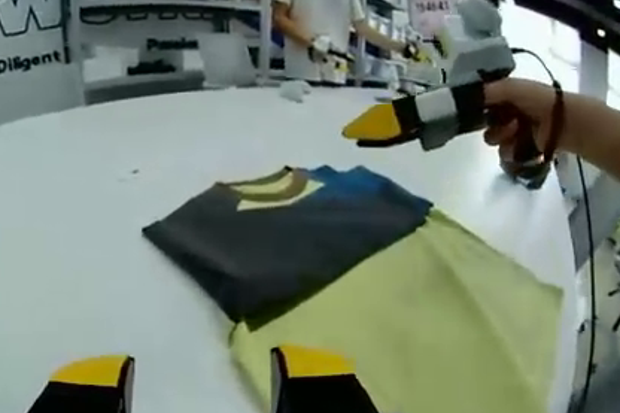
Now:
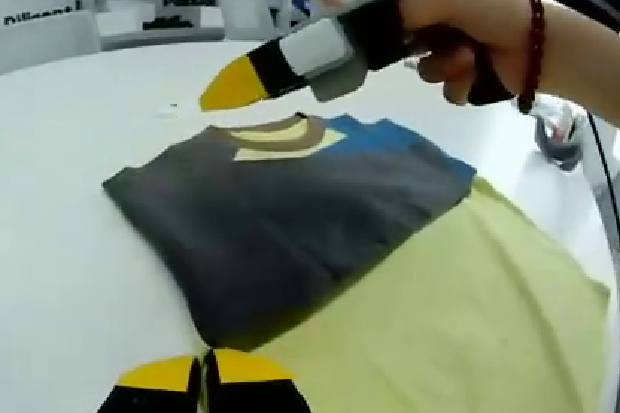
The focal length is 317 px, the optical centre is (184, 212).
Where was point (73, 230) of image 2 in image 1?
[47, 281]
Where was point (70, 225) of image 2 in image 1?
[45, 278]
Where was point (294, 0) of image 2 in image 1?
[273, 37]
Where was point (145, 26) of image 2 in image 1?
[129, 71]
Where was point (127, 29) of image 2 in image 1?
[112, 74]
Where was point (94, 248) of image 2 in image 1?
[61, 294]
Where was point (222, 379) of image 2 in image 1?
on the gripper
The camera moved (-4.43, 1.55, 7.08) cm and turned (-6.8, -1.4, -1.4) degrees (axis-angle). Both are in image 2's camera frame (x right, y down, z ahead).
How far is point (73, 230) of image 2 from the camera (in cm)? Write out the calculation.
Match in image 1: (47, 281)
Lens distortion: too large to triangulate
Depth by eye ≈ 18.9 cm
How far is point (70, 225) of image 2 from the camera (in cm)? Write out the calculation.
Match in image 1: (45, 278)
Lens distortion: too large to triangulate
Depth by eye ≈ 19.3 cm
